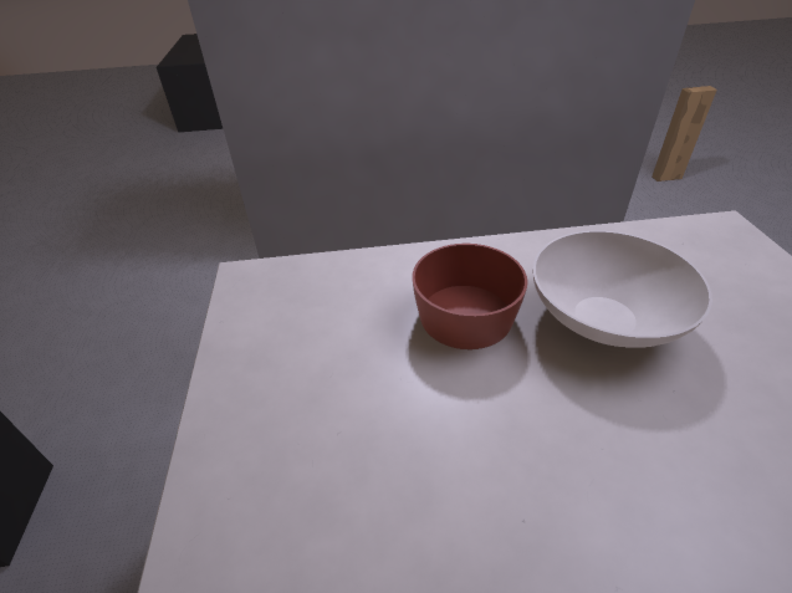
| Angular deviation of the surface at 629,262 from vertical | 42° |
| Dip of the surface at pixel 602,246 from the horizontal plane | 60° |
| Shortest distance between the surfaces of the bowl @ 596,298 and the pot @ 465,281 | 0.8 centimeters |
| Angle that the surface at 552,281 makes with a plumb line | 47° |
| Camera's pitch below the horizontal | 42° |
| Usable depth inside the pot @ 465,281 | 6.5 centimeters |
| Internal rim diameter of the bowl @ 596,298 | 19.7 centimeters |
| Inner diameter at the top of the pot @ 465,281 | 13.6 centimeters |
